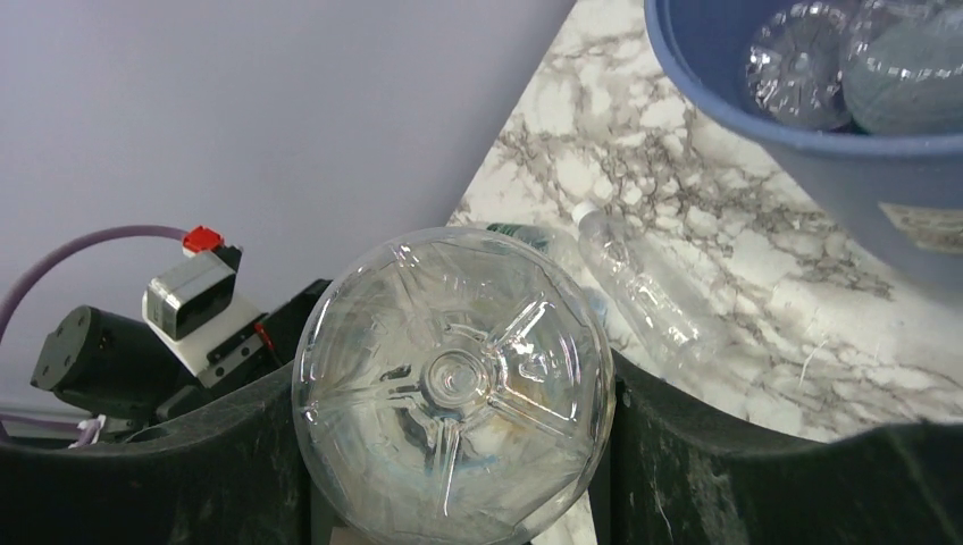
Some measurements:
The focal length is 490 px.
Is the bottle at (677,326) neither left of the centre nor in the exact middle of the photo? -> Yes.
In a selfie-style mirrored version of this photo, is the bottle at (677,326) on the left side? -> Yes.
